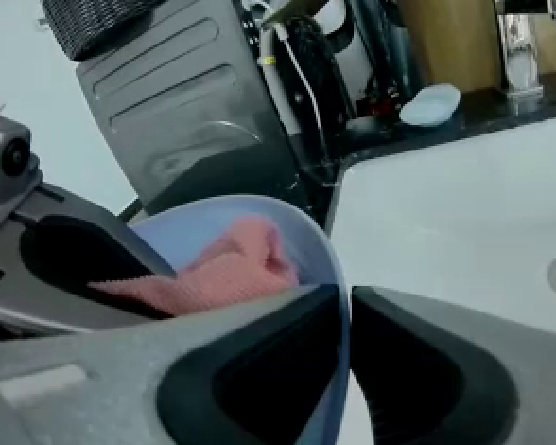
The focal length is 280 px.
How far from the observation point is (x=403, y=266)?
26.5cm

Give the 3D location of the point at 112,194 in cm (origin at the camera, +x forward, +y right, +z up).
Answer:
(198.7, -116.9, 15.4)

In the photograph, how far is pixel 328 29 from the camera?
105.8 centimetres

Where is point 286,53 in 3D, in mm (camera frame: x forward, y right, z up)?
(493, 5, 319)

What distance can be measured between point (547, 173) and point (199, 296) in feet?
1.061

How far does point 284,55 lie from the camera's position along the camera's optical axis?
48.9 centimetres

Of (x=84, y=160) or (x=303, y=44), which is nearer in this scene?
(x=303, y=44)

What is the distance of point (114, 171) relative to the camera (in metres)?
2.005

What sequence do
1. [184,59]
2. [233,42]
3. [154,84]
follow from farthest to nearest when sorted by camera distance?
[154,84] > [184,59] > [233,42]

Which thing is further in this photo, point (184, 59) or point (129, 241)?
point (184, 59)

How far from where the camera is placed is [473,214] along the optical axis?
25.6 cm

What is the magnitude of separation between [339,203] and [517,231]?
206 mm

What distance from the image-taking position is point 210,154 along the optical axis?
62.9 cm

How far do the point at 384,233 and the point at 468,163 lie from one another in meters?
0.109

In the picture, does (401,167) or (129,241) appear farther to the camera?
(401,167)

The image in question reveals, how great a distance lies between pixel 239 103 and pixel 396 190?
0.390 meters

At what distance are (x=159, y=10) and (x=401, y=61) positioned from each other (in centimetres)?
103.3

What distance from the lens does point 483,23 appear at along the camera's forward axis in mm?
223

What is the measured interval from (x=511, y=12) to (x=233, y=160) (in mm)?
397

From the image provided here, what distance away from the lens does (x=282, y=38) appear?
47.0 centimetres

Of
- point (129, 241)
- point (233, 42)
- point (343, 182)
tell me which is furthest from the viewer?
point (233, 42)

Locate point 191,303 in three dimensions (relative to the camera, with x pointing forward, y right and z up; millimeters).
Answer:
(128, -37, -35)

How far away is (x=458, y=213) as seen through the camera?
0.849 feet
